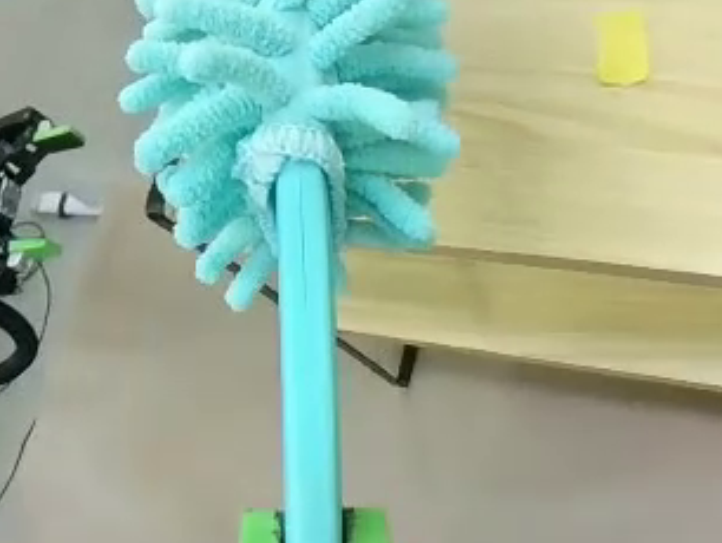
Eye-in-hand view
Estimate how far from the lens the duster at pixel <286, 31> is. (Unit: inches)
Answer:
6
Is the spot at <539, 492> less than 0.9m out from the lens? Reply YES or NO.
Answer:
YES.
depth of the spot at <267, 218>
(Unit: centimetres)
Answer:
16
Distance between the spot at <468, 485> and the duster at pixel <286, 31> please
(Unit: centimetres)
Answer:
58
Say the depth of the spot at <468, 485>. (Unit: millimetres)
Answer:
681
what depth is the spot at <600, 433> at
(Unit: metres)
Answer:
0.65
